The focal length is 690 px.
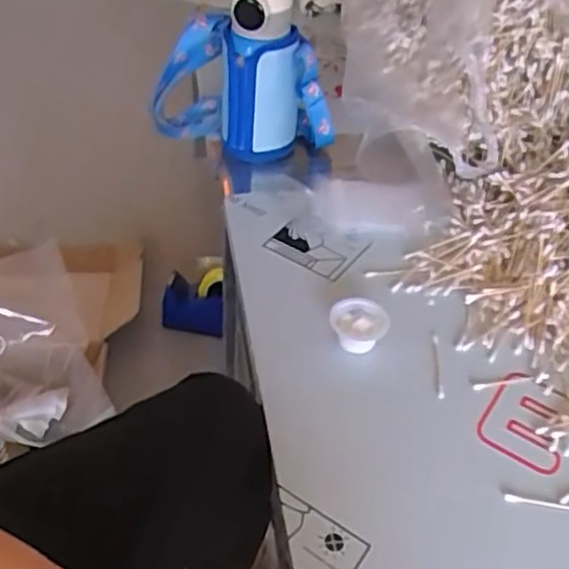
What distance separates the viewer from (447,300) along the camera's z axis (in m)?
0.699

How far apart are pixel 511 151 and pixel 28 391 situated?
0.775 meters

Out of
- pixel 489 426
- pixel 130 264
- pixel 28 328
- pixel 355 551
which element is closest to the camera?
pixel 355 551

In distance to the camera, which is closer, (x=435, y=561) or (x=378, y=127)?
(x=435, y=561)

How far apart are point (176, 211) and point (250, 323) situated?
2.730 feet

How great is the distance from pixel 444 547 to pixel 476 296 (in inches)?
10.36

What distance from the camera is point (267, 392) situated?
62.6 cm

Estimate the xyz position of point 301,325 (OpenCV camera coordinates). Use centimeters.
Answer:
(1.6, 4.0, 67.2)

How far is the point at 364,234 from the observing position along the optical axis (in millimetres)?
764

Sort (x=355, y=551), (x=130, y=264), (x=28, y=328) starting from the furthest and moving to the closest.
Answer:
(x=130, y=264)
(x=28, y=328)
(x=355, y=551)

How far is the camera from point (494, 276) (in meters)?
0.726

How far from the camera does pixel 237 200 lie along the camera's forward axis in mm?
815

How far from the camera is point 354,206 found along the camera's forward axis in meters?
0.799

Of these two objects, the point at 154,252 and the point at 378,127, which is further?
the point at 154,252

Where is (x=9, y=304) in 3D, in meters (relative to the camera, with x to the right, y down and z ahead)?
(-0.446, 0.033, 1.120)

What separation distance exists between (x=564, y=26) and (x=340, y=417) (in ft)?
1.715

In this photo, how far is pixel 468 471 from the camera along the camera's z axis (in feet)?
1.869

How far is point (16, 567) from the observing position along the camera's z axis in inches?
12.91

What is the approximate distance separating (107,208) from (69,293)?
313 millimetres

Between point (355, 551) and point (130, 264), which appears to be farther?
point (130, 264)

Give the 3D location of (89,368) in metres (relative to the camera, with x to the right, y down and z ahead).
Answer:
(-0.305, 0.131, 1.082)

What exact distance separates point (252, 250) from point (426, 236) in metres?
0.190

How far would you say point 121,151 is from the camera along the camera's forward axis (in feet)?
4.930
